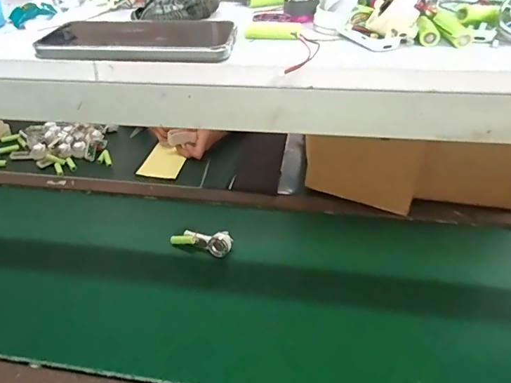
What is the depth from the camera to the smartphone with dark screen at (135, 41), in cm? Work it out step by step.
Opposite edges: (34, 42), (234, 41)
Actual size across the line of sight ≈ 17.4 cm
Size in pixels = √((234 − 34)² + (42 − 41)²) = 200 px
Focal length ≈ 410 px
Distance from the camera = focal length × actual size / size in pixels = 410 × 17.4 / 200 = 35.7 cm
